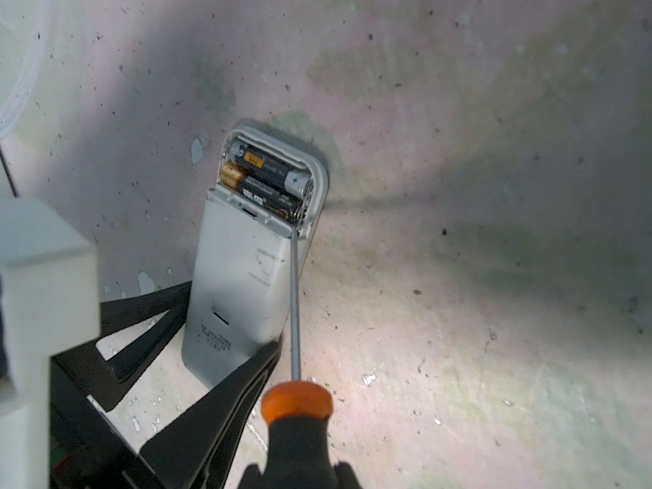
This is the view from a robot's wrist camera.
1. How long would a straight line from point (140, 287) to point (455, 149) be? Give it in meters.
approx 0.21 m
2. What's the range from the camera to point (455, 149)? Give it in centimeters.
13 cm or so.
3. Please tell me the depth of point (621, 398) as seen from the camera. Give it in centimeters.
Maybe 11 cm.
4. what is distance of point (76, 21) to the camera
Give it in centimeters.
Roughly 22 cm.
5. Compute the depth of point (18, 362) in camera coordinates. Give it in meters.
Estimated at 0.07 m.
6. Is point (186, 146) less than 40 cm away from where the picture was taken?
yes
